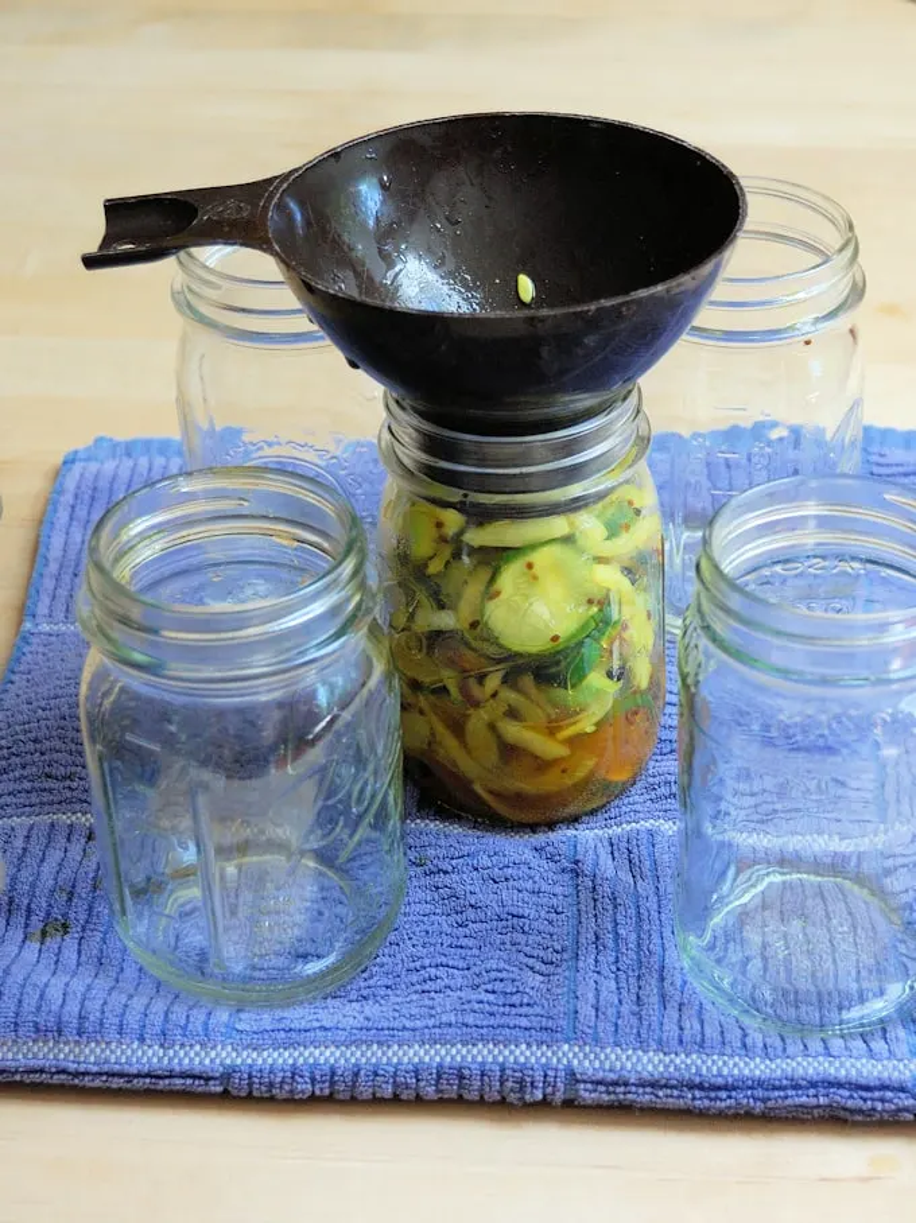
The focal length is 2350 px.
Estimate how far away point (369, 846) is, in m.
0.652
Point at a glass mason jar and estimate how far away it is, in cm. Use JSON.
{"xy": [240, 734], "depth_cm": 62.3}
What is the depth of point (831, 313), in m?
0.720
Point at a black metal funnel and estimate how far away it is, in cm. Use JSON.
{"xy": [472, 248], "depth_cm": 66.5}
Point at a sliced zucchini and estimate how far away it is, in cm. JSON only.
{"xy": [543, 600], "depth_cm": 63.3}
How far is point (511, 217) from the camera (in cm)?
66.0
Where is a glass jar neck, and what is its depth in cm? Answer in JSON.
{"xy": [225, 575], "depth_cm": 65.0}
